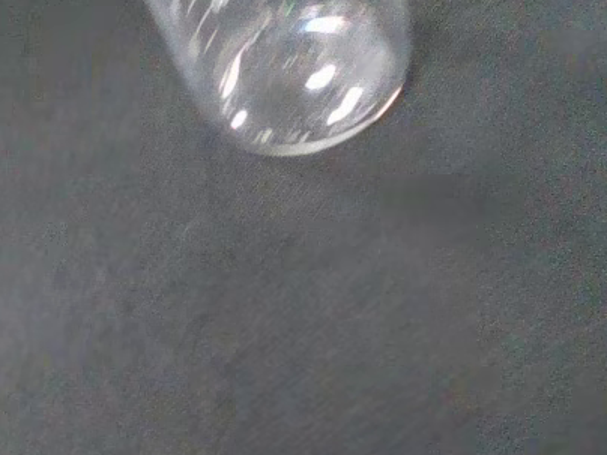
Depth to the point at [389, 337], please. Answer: About 17 centimetres
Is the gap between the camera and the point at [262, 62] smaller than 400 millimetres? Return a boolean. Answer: True
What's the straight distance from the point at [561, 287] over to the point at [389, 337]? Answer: About 3 centimetres
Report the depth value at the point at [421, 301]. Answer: About 18 centimetres
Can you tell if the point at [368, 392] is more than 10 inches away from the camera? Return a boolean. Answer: False
